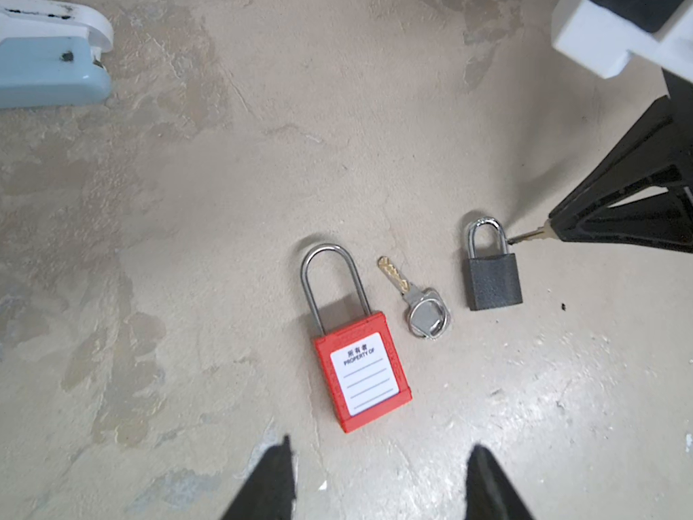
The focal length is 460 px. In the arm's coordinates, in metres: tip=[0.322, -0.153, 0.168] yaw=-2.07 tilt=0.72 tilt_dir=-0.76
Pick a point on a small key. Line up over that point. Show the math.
Small key: pixel (426, 313)
Where the gripper would land: (308, 385)
Gap right in the picture ~ 0.065 m
Gap up in the picture ~ 0.035 m
Picture right, in the arm's axes = (cos(yaw), sin(yaw)) = (cos(-2.07), sin(-2.07)) = (-0.479, -0.878)
Picture up, in the arm's axes = (-sin(yaw), cos(yaw)) = (0.878, -0.479)
Move = gap right * picture right + gap up * picture up = 0.065 * (-0.479, -0.878) + 0.035 * (0.878, -0.479) = (0.000, -0.074) m
Goal = tip + move = (0.322, -0.153) + (0.000, -0.074) = (0.322, -0.227) m
Distance to move = sqrt(0.000**2 + (-0.074)**2) = 0.074 m
Lined up already (within 0.02 m)? 0.074 >= 0.02, so no
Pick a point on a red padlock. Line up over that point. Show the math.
Red padlock: pixel (358, 350)
Where the gripper would land: (308, 385)
Gap right in the picture ~ 0.023 m
Gap up in the picture ~ 0.018 m
Picture right, in the arm's axes = (cos(yaw), sin(yaw)) = (cos(-2.07), sin(-2.07)) = (-0.479, -0.878)
Picture up, in the arm's axes = (-sin(yaw), cos(yaw)) = (0.878, -0.479)
Move = gap right * picture right + gap up * picture up = 0.023 * (-0.479, -0.878) + 0.018 * (0.878, -0.479) = (0.005, -0.029) m
Goal = tip + move = (0.322, -0.153) + (0.005, -0.029) = (0.327, -0.182) m
Distance to move = sqrt(0.005**2 + (-0.029)**2) = 0.029 m
Lined up already (within 0.02 m)? 0.029 >= 0.02, so no
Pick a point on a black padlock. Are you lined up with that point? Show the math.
Black padlock: pixel (489, 273)
Where the gripper would land: (308, 385)
Gap right in the picture ~ 0.101 m
Gap up in the picture ~ 0.056 m
Picture right, in the arm's axes = (cos(yaw), sin(yaw)) = (cos(-2.07), sin(-2.07)) = (-0.479, -0.878)
Picture up, in the arm's axes = (-sin(yaw), cos(yaw)) = (0.878, -0.479)
Move = gap right * picture right + gap up * picture up = 0.101 * (-0.479, -0.878) + 0.056 * (0.878, -0.479) = (0.001, -0.116) m
Goal = tip + move = (0.322, -0.153) + (0.001, -0.116) = (0.323, -0.269) m
Distance to move = sqrt(0.001**2 + (-0.116)**2) = 0.116 m
Lined up (within 0.02 m)? 0.116 >= 0.02, so no
